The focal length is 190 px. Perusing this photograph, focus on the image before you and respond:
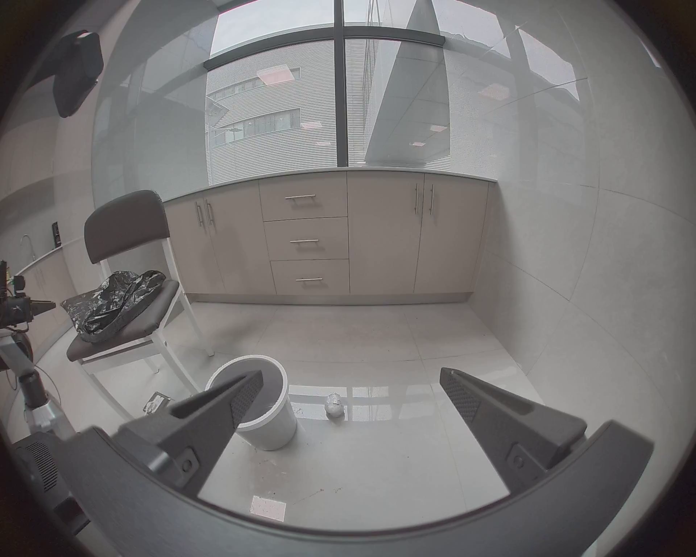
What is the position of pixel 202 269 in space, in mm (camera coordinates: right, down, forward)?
(-963, -66, 1048)

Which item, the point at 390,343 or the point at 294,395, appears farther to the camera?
the point at 390,343

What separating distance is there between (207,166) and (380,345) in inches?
75.37

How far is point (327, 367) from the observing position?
0.76m

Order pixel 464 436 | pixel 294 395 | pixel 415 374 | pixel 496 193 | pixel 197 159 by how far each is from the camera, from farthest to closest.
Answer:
1. pixel 197 159
2. pixel 496 193
3. pixel 415 374
4. pixel 294 395
5. pixel 464 436

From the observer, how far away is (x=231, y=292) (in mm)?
1120

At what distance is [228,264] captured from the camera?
103.2cm

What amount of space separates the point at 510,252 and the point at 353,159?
1136 millimetres

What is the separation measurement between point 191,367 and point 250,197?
0.91 m

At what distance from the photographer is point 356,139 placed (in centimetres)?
114.1

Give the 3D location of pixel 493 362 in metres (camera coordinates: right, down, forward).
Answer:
(0.681, 0.390, 0.698)

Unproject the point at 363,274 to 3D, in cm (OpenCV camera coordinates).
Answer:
(8.4, -2.5, 104.0)

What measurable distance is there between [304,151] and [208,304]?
1348 millimetres

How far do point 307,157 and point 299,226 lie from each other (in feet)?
2.31

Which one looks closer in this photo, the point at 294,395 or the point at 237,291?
the point at 294,395

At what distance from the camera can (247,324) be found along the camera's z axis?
3.347 ft

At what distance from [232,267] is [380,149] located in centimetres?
128.1

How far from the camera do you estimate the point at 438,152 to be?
118.5cm

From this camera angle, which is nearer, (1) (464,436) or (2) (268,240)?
(1) (464,436)

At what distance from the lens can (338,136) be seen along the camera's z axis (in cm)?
107.8

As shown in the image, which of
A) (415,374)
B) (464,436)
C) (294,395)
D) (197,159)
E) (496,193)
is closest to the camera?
(464,436)

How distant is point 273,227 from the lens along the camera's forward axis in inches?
36.76

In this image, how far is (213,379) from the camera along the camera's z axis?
41.5 cm
